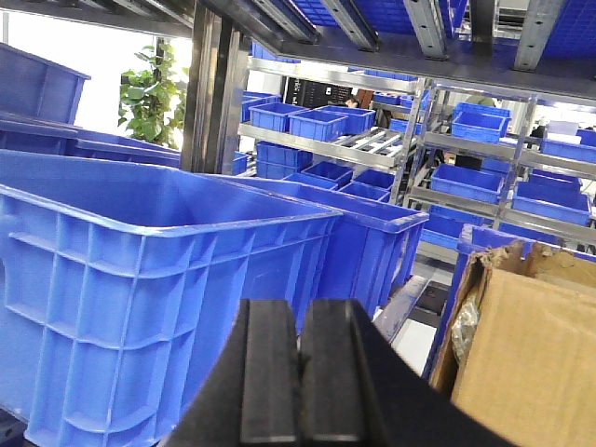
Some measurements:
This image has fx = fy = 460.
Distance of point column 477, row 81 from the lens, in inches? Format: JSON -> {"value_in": 33.6}
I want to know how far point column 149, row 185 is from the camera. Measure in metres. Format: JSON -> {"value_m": 0.688}
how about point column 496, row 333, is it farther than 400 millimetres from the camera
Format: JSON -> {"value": false}
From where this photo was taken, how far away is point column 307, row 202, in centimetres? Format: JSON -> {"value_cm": 65.1}
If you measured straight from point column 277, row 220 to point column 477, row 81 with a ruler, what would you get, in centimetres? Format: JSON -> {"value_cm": 59.8}
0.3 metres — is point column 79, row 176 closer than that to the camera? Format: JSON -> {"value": false}
